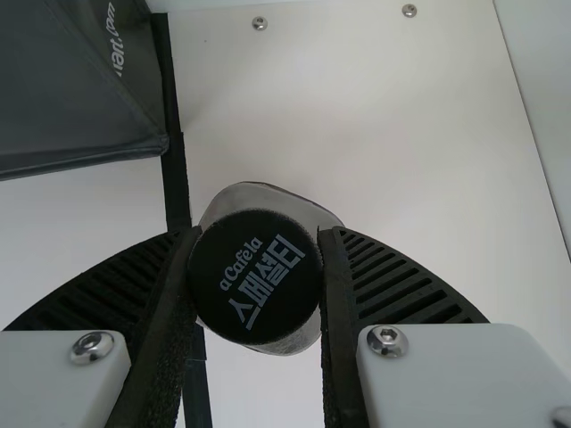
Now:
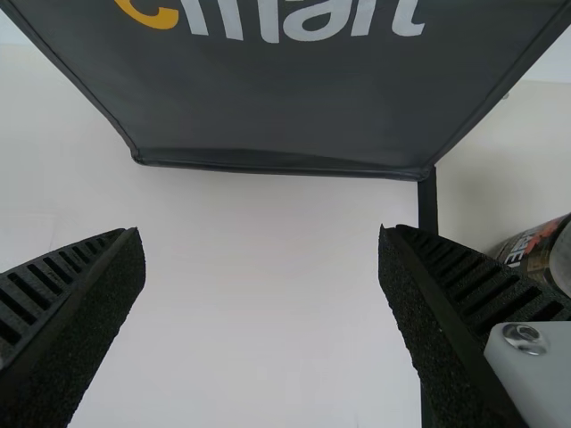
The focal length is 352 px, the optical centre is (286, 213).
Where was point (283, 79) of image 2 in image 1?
out of view
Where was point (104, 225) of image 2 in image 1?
out of view
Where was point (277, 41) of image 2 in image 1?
out of view
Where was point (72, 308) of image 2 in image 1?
on the gripper
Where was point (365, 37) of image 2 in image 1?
out of view
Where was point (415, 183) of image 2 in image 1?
[158, 158]
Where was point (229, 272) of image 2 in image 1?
out of view
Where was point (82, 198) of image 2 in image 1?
out of view
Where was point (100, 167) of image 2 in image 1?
out of view
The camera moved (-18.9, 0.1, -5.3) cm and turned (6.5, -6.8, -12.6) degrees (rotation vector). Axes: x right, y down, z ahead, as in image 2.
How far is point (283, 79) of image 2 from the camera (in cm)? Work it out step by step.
Match in image 1: out of view, so can't triangulate
Depth by eye ≈ 20.7 cm
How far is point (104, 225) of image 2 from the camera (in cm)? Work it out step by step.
Match in image 1: out of view, so can't triangulate
Depth by eye ≈ 33.4 cm
